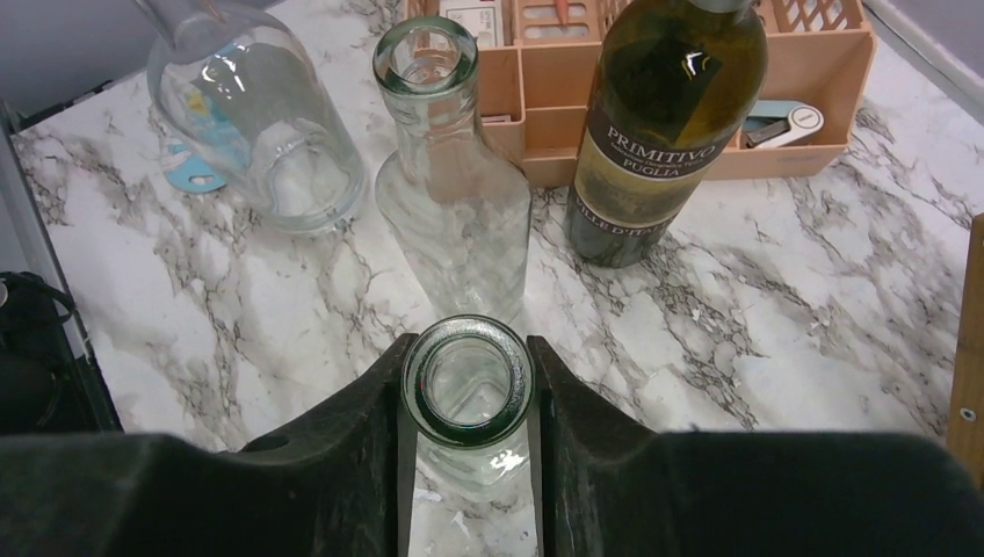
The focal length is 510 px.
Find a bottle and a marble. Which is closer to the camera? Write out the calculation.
Bottle: at (681, 60), depth: about 19.7 cm
Marble: at (776, 327), depth: about 36.9 cm
Depths: 19.7 < 36.9
Closer to the camera: bottle
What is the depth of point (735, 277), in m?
0.382
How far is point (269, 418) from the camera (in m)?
0.362
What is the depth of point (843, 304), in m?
0.373
